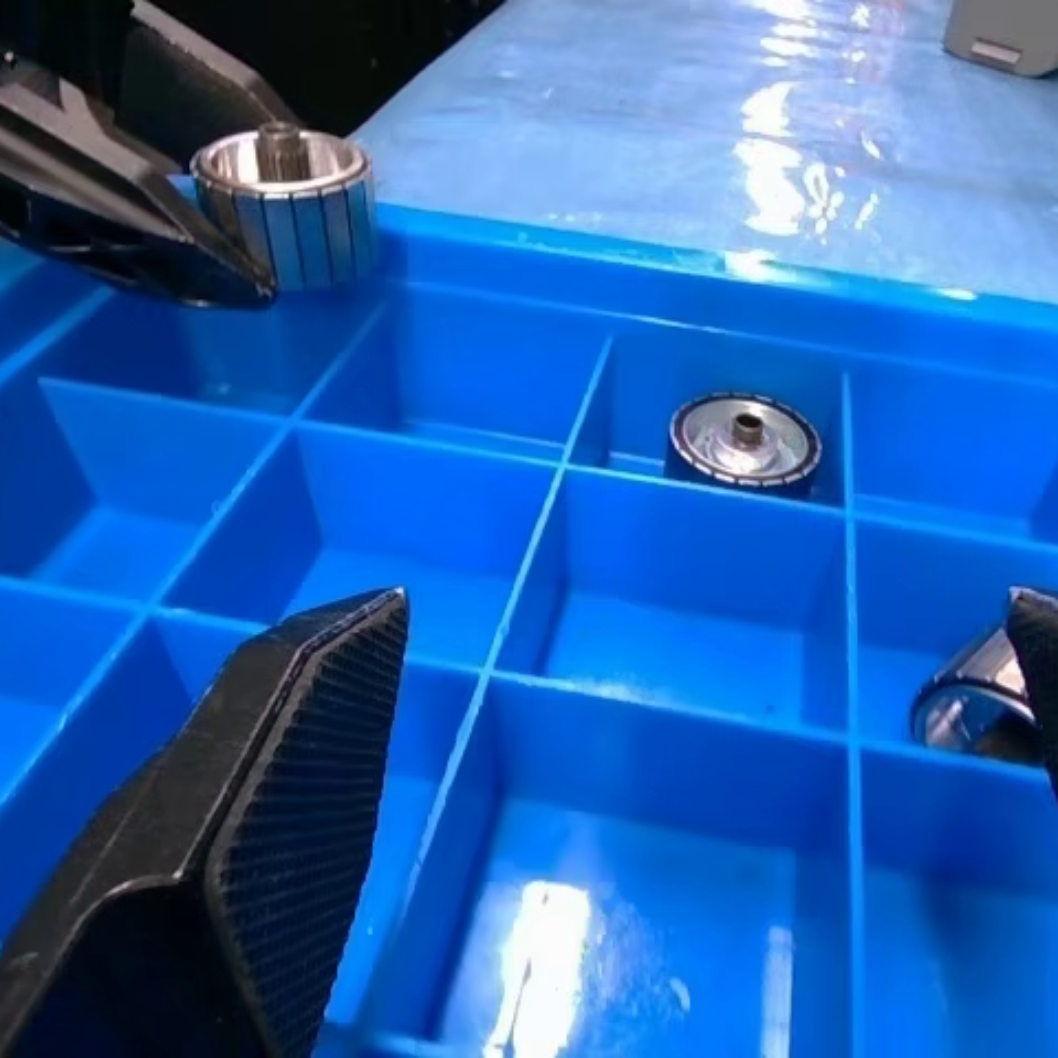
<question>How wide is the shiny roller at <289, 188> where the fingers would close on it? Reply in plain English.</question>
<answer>That'd be about 3.1 centimeters.</answer>
